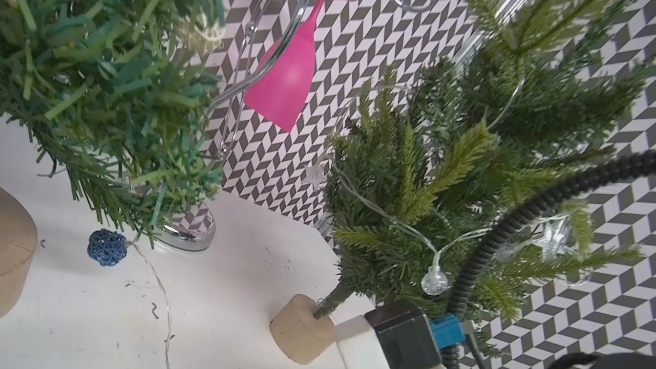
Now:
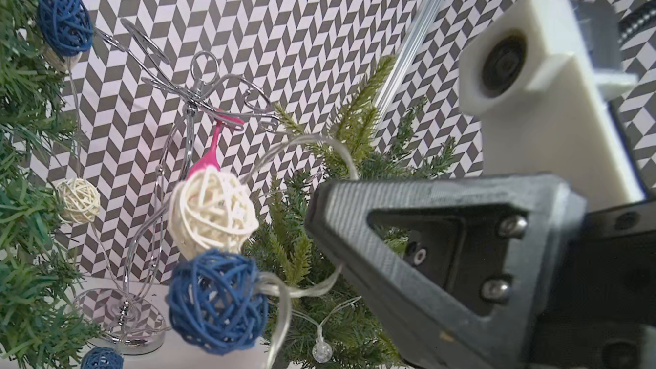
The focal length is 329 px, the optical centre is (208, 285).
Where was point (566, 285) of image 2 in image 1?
moved
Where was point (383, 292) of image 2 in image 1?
moved
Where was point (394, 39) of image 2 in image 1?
out of view
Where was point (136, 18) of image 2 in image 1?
out of view
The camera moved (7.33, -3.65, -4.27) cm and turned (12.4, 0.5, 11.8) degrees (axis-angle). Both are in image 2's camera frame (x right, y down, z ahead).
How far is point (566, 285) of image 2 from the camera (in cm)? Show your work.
Match in image 1: it moved, so can't triangulate
Estimated depth ≈ 10.4 cm
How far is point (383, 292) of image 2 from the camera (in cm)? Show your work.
Match in image 1: it moved, so can't triangulate
Estimated depth ≈ 11.3 cm
